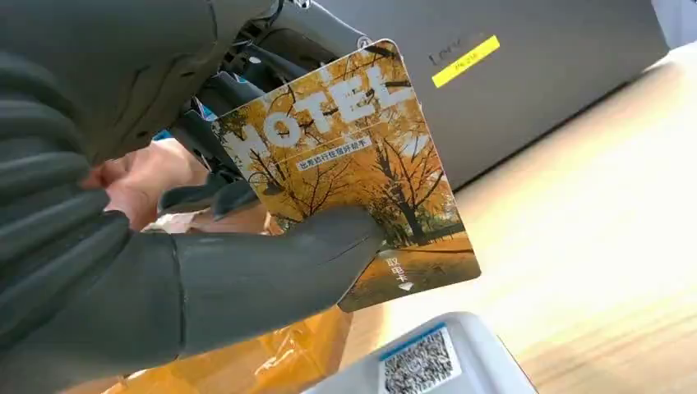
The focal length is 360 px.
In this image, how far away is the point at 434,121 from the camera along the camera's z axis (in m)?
0.366

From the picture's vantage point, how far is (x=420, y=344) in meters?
0.102

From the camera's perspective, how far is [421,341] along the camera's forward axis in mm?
104
